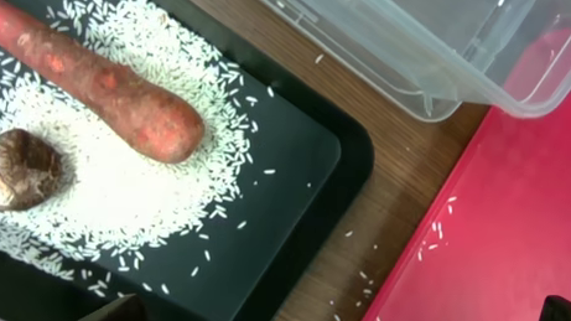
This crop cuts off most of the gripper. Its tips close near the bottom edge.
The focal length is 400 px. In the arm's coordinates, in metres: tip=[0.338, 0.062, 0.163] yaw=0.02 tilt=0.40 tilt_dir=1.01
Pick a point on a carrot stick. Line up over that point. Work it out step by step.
Carrot stick: pixel (86, 68)
Spot straight below the gripper: (285, 194)
Error right in the image ≈ -0.102 m
Error up in the image ≈ 0.072 m
Image right, in the arm's axes = (cos(yaw), sin(yaw)) = (cos(0.02), sin(0.02)) = (1.000, 0.020)
Image up, in the arm's axes = (-sin(yaw), cos(yaw)) = (-0.020, 1.000)
Move = error right × image right + error up × image up = -0.102 × (1.000, 0.020) + 0.072 × (-0.020, 1.000) = (-0.103, 0.070) m
Target = tip + move = (0.338, 0.062) + (-0.103, 0.070) = (0.235, 0.132) m
Distance to move = √((-0.103)² + 0.070²) = 0.125 m
Already lined up (within 0.02 m)? 0.125 ≥ 0.02, so no
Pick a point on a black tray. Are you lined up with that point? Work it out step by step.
Black tray: pixel (309, 180)
Spot straight below the gripper: (285, 194)
Error right in the image ≈ 0.014 m
Error up in the image ≈ 0.009 m
Image right, in the arm's axes = (cos(yaw), sin(yaw)) = (cos(0.02), sin(0.02)) = (1.000, 0.020)
Image up, in the arm's axes = (-sin(yaw), cos(yaw)) = (-0.020, 1.000)
Move = error right × image right + error up × image up = 0.014 × (1.000, 0.020) + 0.009 × (-0.020, 1.000) = (0.014, 0.009) m
Target = tip + move = (0.338, 0.062) + (0.014, 0.009) = (0.352, 0.071) m
Distance to move = √(0.014² + 0.009²) = 0.017 m
Lined up (within 0.02 m)? 0.017 < 0.02, so yes
